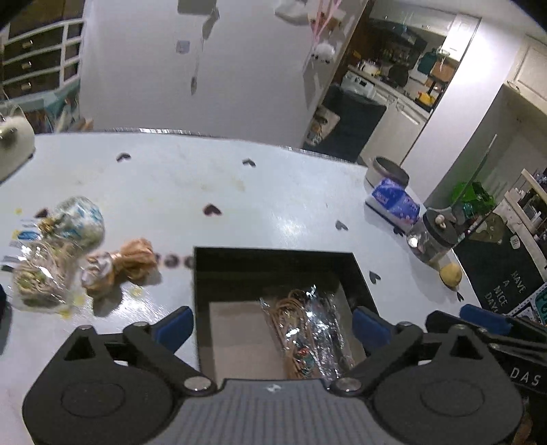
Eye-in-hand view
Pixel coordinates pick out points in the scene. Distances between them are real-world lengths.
Measured point to point, point x=452, y=244 and point x=344, y=109 are 1003 mm apart.
Measured point to point, point x=128, y=277 and point x=386, y=331 are 286 mm apart.
Measured point to point, point x=283, y=317 and point x=162, y=269 are 160 mm apart.
